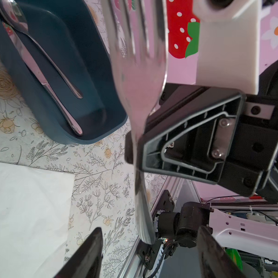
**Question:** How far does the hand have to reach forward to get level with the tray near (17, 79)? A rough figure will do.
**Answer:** Approx. 17 centimetres.

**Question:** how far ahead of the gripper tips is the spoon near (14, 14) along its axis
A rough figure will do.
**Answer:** Approx. 22 centimetres.

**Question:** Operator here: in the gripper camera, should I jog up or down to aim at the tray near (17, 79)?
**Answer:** Up.

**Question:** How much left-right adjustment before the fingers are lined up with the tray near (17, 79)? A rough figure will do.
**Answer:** Left by 18 centimetres.

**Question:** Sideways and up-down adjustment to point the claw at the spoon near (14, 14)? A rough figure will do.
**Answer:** Left by 19 centimetres, then up by 15 centimetres.

